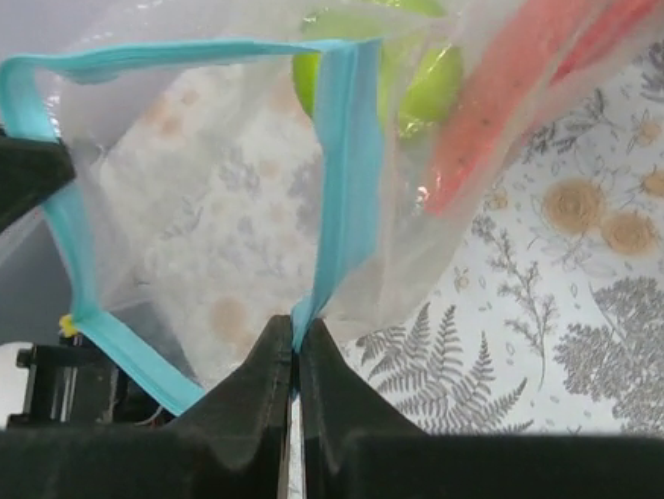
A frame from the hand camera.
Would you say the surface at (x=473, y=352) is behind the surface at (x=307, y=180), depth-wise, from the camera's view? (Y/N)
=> N
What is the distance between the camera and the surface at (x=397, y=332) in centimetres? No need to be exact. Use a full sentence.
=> Looking through the camera, the surface at (x=397, y=332) is about 47 cm away.
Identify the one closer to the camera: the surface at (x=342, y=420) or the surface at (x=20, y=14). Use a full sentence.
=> Of the two, the surface at (x=342, y=420) and the surface at (x=20, y=14), the one nearest the camera is the surface at (x=342, y=420).
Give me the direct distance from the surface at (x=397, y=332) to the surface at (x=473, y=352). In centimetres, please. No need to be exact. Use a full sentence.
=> The vector from the surface at (x=397, y=332) to the surface at (x=473, y=352) has a length of 6 cm.
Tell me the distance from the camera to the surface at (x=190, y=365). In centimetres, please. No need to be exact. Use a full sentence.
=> From the viewpoint of this photo, the surface at (x=190, y=365) is 55 cm away.
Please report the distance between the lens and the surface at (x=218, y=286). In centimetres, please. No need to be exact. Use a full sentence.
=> Measured from the camera, the surface at (x=218, y=286) is 55 cm away.
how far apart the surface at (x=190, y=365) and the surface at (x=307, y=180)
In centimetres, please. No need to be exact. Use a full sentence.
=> As the crow flies, the surface at (x=190, y=365) to the surface at (x=307, y=180) is 20 cm.
